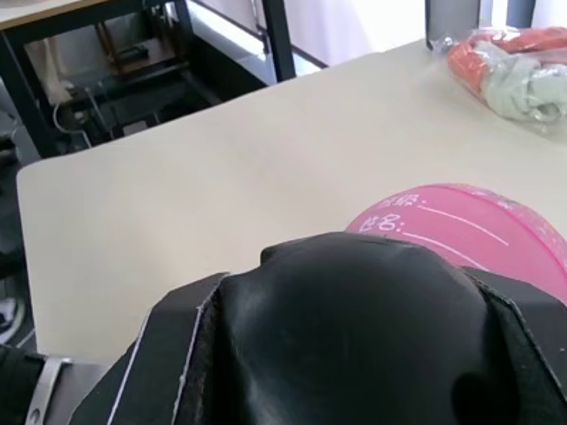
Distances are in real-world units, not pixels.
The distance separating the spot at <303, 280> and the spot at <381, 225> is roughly 0.268 metres.
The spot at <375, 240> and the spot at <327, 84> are 0.814 metres apart.
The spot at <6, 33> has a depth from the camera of 1.363 metres.
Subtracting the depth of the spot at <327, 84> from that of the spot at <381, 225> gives -0.536 metres.
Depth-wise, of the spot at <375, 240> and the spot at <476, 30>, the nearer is the spot at <375, 240>.
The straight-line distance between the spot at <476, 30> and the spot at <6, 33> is 1.098 metres.
